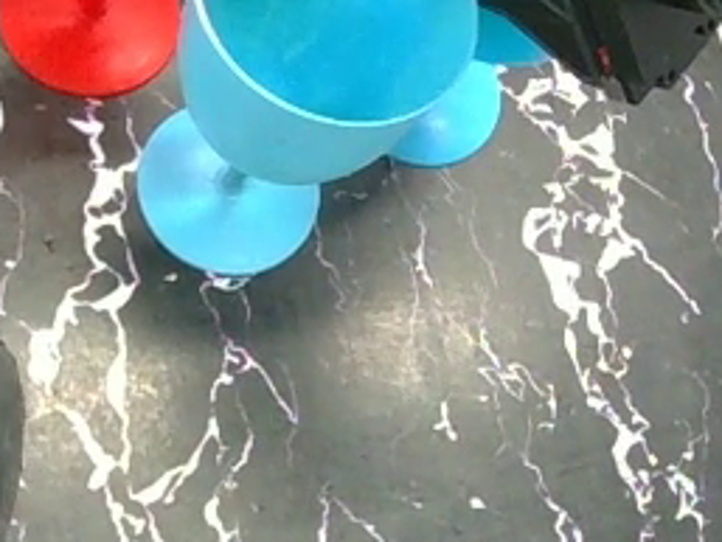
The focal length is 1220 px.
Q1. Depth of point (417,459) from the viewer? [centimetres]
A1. 49.1 centimetres or so.

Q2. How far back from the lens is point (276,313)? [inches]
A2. About 19.3 inches from the camera.

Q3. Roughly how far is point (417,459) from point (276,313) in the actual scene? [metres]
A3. The distance is about 0.081 metres.

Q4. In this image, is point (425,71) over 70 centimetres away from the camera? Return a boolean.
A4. False

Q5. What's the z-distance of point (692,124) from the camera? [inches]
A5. About 22.7 inches.

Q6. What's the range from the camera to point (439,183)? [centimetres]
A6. 52.8 centimetres.

